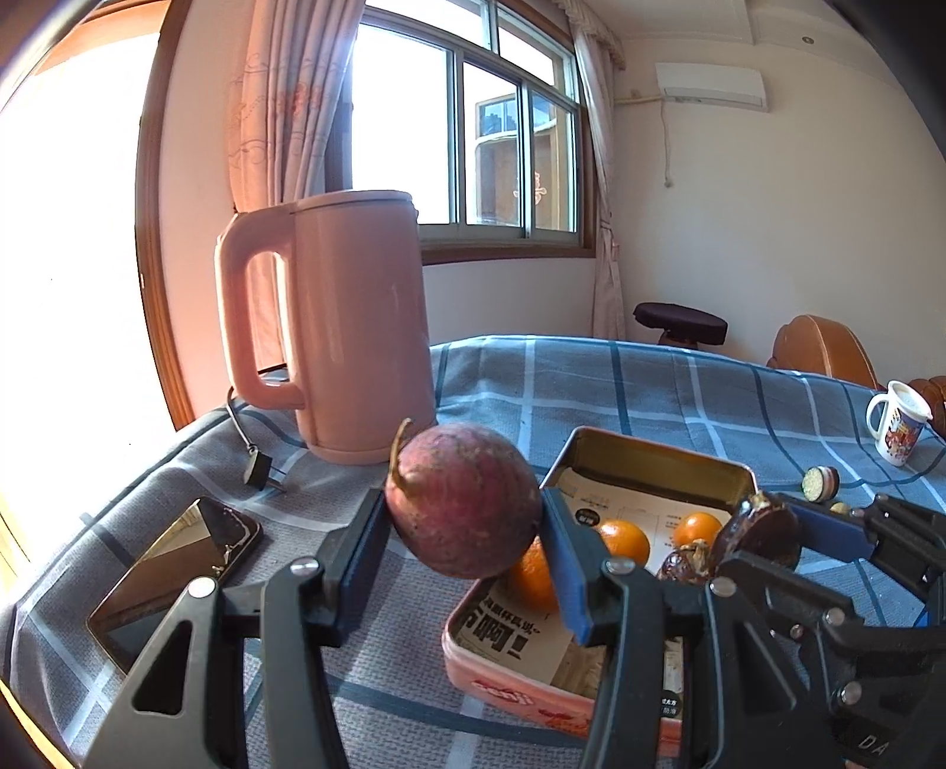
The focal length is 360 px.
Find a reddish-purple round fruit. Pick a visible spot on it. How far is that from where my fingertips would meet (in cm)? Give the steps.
Where the fingertips would meet: pixel (461, 498), depth: about 13.1 cm
Reddish-purple round fruit: pixel (465, 509), depth: about 9.2 cm
Ahead = object depth - fingertip depth = 9.2 - 13.1 = -3.9 cm
Right of the fingertips: about 0.1 cm
Down from the fingertips: about -0.7 cm
Total distance = sqrt(ahead^2 + right^2 + down^2) = sqrt((-3.9)^2 + 0.1^2 + (-0.7)^2) = 4.0 cm
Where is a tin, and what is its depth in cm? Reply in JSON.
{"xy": [657, 468], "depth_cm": 24.8}
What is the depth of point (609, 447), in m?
0.26
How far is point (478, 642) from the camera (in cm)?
15.0
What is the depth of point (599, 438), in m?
0.26
